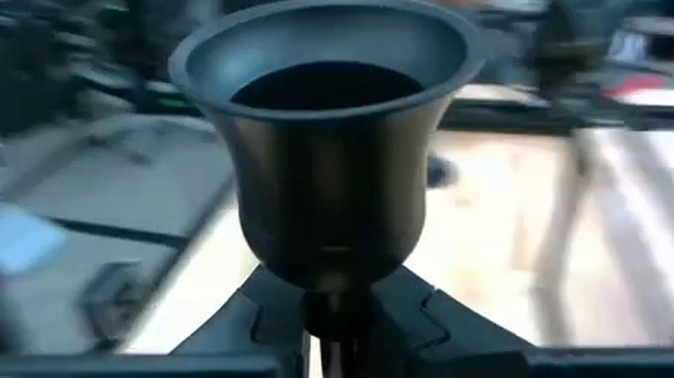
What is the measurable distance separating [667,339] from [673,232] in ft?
0.47

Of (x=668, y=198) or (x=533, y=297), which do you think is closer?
(x=533, y=297)

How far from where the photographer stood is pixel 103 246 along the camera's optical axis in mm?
1827

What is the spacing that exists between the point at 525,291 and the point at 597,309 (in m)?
0.05

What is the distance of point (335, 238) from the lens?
6.8 centimetres

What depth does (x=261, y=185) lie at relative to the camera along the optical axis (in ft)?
0.22

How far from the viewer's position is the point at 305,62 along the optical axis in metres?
0.09

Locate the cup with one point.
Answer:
(323, 113)

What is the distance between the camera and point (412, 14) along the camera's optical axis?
3.17 inches

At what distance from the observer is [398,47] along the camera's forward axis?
8.3 cm

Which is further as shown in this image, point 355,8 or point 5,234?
point 5,234

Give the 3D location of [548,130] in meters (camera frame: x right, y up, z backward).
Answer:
(0.274, 0.078, -0.673)

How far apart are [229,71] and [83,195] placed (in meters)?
2.40

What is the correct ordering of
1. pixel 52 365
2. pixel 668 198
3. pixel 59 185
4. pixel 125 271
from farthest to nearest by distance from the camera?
pixel 59 185
pixel 668 198
pixel 125 271
pixel 52 365

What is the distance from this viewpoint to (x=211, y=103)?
0.06 meters

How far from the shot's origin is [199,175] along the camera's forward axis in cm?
230.0

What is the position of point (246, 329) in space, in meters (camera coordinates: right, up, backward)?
(-0.012, -0.018, -0.063)

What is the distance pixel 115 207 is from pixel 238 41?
2.23 metres
